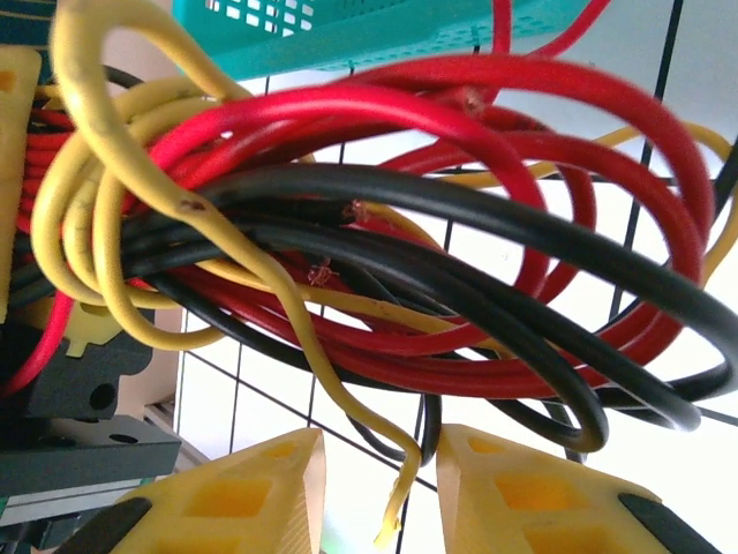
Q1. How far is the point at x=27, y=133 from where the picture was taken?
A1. 9.1 centimetres

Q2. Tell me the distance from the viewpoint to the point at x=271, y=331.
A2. 7.6 centimetres

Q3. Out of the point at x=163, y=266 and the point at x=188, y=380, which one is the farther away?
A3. The point at x=188, y=380

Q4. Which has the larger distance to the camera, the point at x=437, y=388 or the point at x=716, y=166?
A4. The point at x=716, y=166

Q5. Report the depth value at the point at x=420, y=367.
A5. 7.2 centimetres

